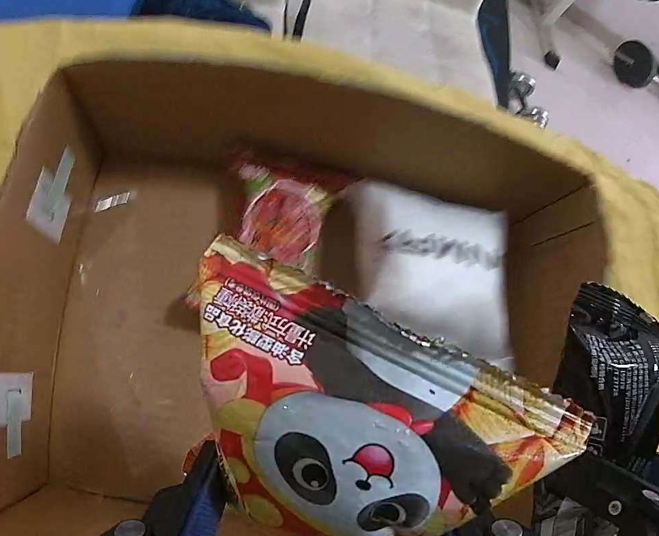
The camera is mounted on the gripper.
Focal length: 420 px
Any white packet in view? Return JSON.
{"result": true}
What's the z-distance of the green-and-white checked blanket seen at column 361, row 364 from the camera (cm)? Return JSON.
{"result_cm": null}
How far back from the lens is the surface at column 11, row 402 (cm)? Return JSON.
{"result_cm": 17.2}
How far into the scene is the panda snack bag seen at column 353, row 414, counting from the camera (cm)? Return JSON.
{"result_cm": 6.7}
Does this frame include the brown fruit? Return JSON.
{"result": false}
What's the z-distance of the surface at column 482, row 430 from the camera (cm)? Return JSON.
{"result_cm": 6.3}
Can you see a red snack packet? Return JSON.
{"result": true}
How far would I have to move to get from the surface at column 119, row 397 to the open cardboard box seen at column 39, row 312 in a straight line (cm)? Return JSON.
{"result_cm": 7.5}
